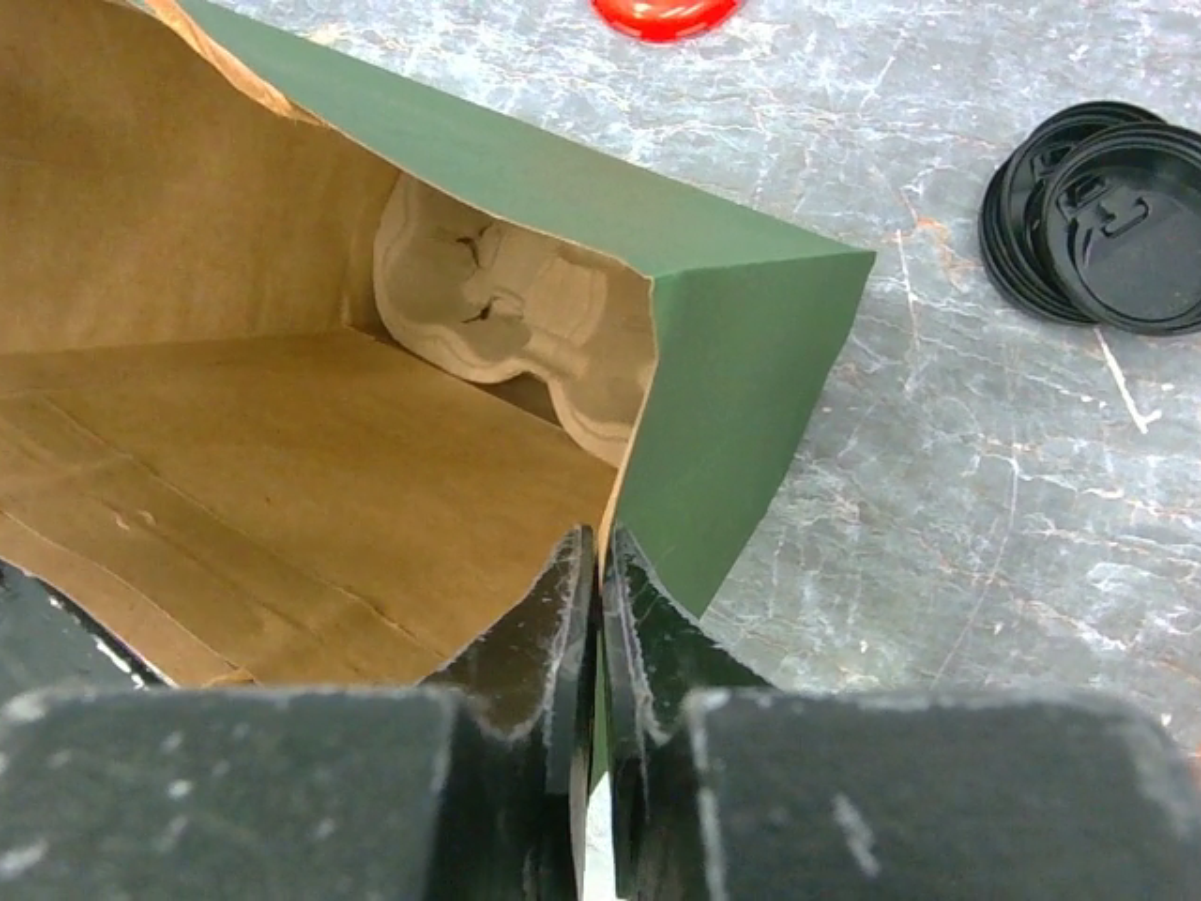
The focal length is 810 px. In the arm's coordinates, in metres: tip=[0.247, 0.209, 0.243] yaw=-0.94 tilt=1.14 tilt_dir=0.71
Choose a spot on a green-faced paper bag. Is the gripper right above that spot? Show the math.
Green-faced paper bag: at (280, 327)
Spot straight below the gripper: (684, 612)
Offset right in the image ≈ -0.165 m
Offset up in the image ≈ 0.115 m
Image right, in the arm's axes = (cos(yaw), sin(yaw)) = (cos(-0.94), sin(-0.94)) = (0.590, -0.808)
Image up, in the arm's axes = (-sin(yaw), cos(yaw)) = (0.808, 0.590)
Move = offset right * image right + offset up * image up = -0.165 * (0.590, -0.808) + 0.115 * (0.808, 0.590) = (-0.004, 0.201) m
New position = tip + move = (0.247, 0.209) + (-0.004, 0.201) = (0.243, 0.410) m
Length of the move = sqrt((-0.004)^2 + 0.201^2) = 0.201 m
Lined up (within 0.02 m)? 0.201 >= 0.02, so no
